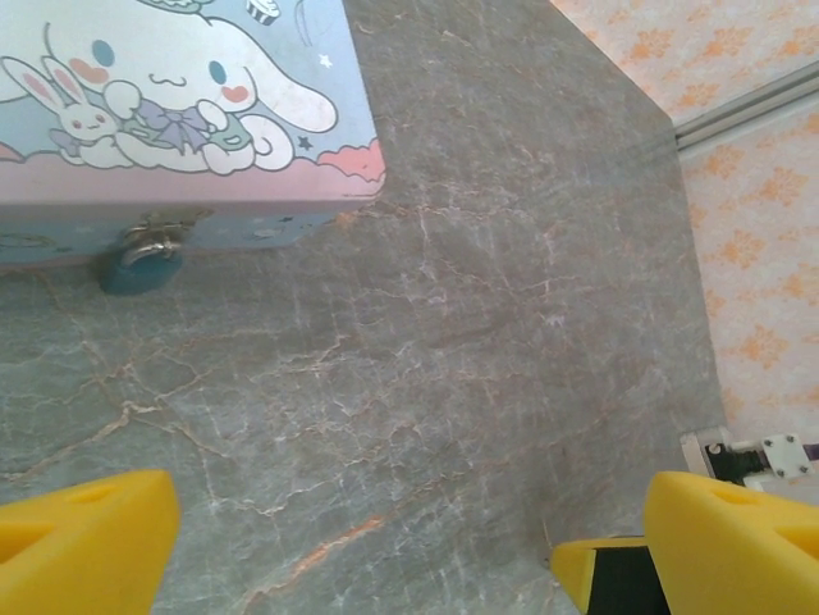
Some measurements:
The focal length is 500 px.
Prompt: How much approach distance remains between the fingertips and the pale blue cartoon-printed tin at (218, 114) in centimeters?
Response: 10.9

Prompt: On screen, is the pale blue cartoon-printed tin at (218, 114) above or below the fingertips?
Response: above

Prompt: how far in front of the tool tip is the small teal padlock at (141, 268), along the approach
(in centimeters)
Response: 10.2

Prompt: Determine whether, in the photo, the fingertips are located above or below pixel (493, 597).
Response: above

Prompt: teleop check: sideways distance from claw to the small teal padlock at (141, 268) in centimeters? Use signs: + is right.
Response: -10.0

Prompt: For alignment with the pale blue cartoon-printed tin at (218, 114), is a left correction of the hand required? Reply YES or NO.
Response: YES

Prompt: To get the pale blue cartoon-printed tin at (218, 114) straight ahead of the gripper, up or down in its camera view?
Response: up

